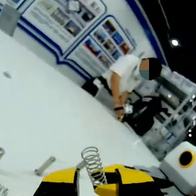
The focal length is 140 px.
the point at (164, 147) range from camera (feet): 10.3
viewer distance to the point at (130, 69) (feet): 5.2
the point at (169, 130) distance to camera (feet): 8.6
